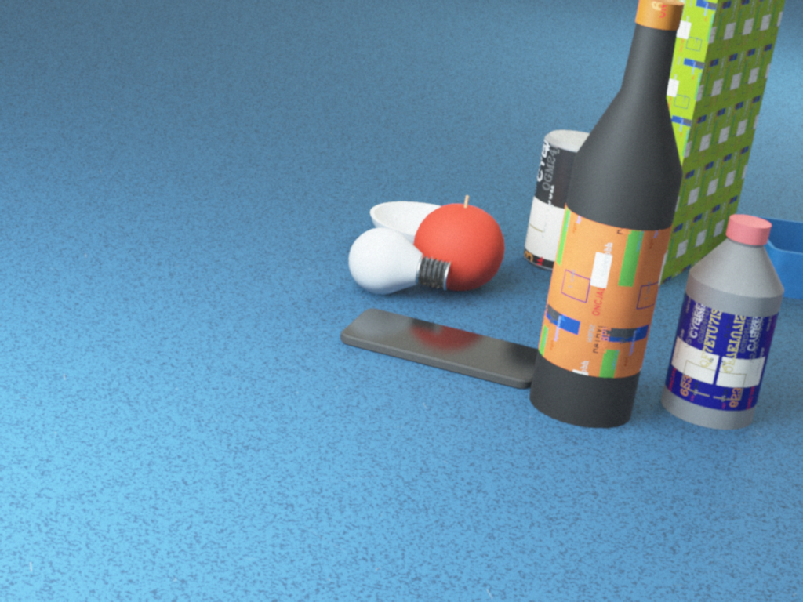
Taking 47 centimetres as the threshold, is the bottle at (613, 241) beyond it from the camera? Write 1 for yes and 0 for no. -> 1
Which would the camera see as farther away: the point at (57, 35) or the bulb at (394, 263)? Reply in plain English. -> The point at (57, 35) lies farther out.
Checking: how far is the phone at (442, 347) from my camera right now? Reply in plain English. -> 119 centimetres, roughly.
